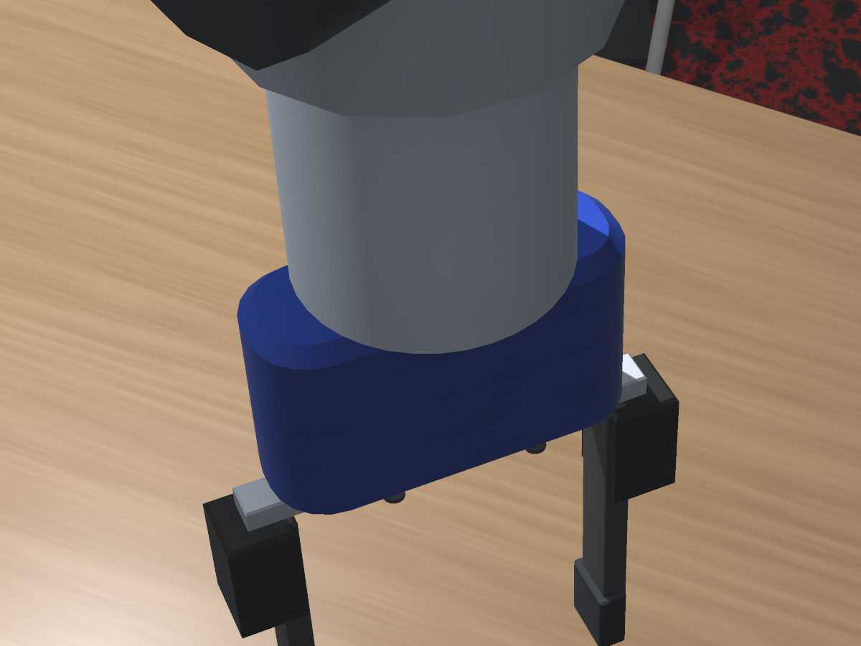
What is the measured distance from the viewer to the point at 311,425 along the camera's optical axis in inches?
16.57

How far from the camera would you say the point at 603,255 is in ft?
1.398

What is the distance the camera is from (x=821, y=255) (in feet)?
3.028

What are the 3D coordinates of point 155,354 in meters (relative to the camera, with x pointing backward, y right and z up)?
(-0.886, -0.119, -0.014)

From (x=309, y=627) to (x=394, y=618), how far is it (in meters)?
0.352

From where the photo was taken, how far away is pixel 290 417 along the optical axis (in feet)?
1.379

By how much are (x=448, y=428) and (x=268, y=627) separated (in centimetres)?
6.9

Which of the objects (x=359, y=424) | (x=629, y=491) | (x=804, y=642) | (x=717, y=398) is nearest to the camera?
(x=359, y=424)

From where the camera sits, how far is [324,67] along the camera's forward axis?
13.65 inches

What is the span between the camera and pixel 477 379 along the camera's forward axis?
430 mm

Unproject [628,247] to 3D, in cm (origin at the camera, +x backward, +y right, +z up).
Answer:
(-92.2, 8.9, 3.4)

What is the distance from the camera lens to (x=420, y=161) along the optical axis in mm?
368

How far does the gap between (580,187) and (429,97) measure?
0.596 m

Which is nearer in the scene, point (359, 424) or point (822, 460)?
point (359, 424)

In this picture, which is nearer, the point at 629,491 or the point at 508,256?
the point at 508,256

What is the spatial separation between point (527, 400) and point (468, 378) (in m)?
0.018

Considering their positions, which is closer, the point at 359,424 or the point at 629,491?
the point at 359,424

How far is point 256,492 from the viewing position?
450 mm

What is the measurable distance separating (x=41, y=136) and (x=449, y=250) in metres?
0.596

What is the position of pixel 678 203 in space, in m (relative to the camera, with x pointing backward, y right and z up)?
(-0.936, 0.113, 0.054)

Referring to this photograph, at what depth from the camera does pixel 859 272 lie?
91.9 cm

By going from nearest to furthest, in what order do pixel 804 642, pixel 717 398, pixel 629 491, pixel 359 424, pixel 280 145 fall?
pixel 280 145 → pixel 359 424 → pixel 629 491 → pixel 804 642 → pixel 717 398

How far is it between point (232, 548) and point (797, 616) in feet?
1.422
